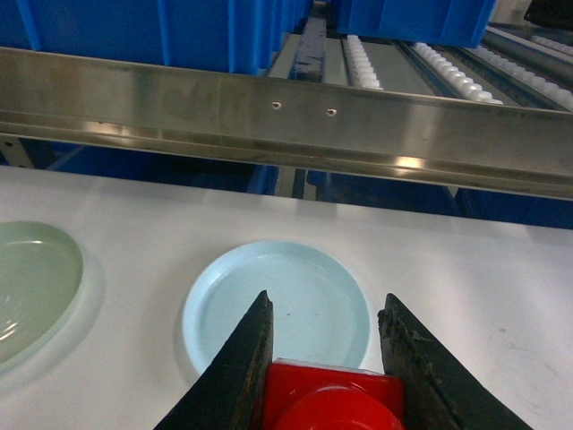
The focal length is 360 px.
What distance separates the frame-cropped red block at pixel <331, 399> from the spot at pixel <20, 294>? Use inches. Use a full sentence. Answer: As the crow flies, the frame-cropped red block at pixel <331, 399> to the spot at pixel <20, 294> is 16.0 inches.
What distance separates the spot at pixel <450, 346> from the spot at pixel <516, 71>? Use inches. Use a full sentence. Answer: As the crow flies, the spot at pixel <450, 346> to the spot at pixel <516, 71> is 22.4 inches.
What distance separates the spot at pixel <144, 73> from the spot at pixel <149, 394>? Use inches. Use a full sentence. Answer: As the crow flies, the spot at pixel <144, 73> to the spot at pixel <149, 394> is 12.0 inches.
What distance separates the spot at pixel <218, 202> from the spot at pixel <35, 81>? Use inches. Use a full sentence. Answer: As the crow flies, the spot at pixel <218, 202> to the spot at pixel <35, 81> is 9.3 inches.
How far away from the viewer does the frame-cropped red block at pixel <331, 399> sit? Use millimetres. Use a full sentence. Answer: The frame-cropped red block at pixel <331, 399> appears at a camera distance of 70 millimetres.
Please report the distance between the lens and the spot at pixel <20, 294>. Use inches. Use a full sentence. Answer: The camera is separated from the spot at pixel <20, 294> by 14.1 inches.
